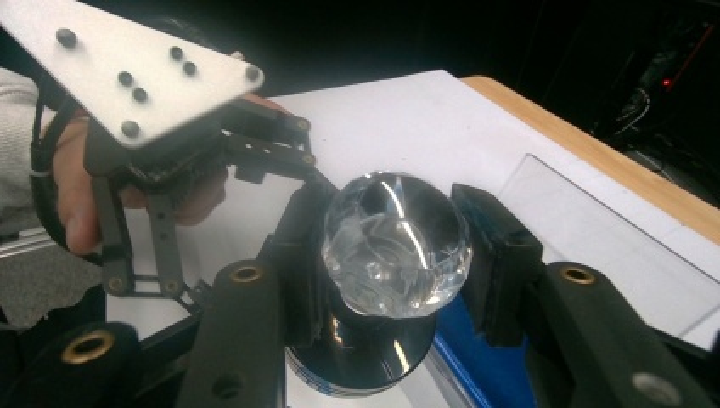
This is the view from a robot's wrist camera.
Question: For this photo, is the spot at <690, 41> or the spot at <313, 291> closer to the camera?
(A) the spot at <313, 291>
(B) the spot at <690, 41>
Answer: (A) the spot at <313, 291>

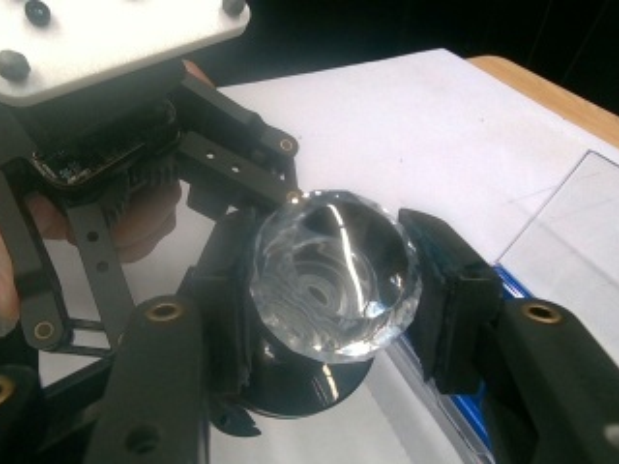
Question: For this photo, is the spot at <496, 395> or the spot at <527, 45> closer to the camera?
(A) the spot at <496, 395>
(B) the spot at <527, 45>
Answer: (A) the spot at <496, 395>

